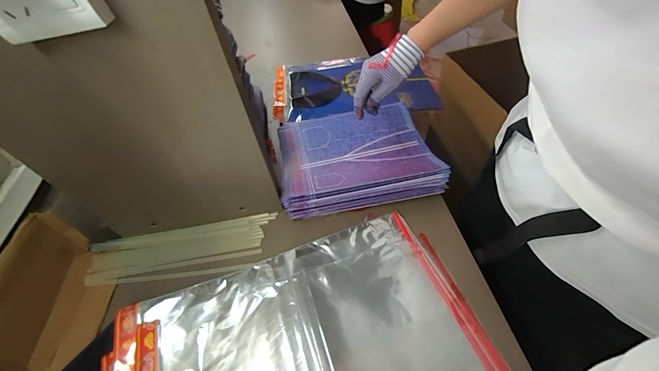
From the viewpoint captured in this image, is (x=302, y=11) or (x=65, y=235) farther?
(x=302, y=11)

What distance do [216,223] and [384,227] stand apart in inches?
12.20

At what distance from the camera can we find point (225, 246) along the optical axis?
50.4cm

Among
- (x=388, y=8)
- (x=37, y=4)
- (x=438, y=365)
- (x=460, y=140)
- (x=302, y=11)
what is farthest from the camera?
(x=388, y=8)

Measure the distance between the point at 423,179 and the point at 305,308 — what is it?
285 millimetres

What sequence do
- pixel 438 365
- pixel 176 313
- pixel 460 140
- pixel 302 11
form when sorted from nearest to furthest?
pixel 438 365 < pixel 176 313 < pixel 460 140 < pixel 302 11

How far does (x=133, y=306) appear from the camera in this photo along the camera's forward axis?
0.420 meters

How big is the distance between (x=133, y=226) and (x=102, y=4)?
1.620ft

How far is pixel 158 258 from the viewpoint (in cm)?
49.8

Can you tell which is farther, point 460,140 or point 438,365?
point 460,140

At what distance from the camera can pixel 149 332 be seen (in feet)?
1.311

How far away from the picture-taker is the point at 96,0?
9.59 inches

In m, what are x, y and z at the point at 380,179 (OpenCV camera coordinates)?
(0.086, -0.010, 0.479)

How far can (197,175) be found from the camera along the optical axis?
0.469 metres

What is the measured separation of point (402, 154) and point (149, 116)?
1.385 ft

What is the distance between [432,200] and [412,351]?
9.95 inches

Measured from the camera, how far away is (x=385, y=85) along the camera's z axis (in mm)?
476

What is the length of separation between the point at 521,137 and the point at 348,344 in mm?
362

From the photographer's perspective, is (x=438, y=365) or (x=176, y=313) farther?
(x=176, y=313)

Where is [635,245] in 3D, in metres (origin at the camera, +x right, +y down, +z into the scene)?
(0.279, 0.054, 0.256)

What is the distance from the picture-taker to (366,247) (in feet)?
1.544

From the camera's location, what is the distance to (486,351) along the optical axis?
0.371 meters

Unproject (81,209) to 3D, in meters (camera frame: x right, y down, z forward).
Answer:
(-0.475, 0.047, 0.539)
